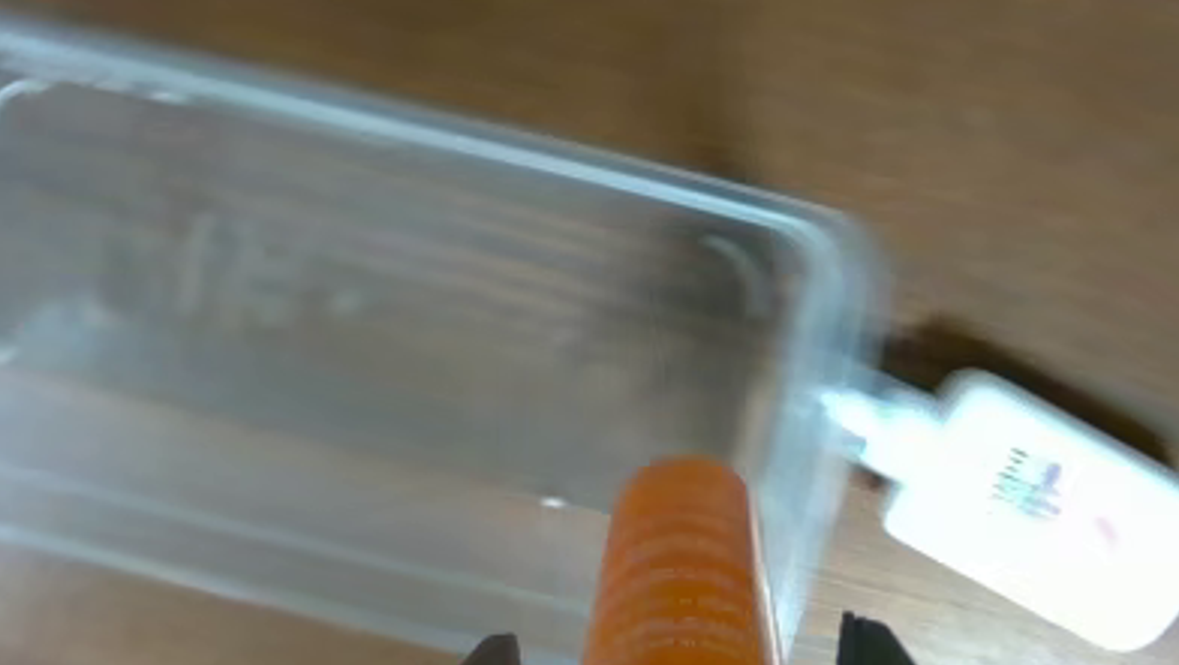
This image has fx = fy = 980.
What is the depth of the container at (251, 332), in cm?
36.4
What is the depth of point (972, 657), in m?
0.353
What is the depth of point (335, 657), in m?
0.366
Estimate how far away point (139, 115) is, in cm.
34.2
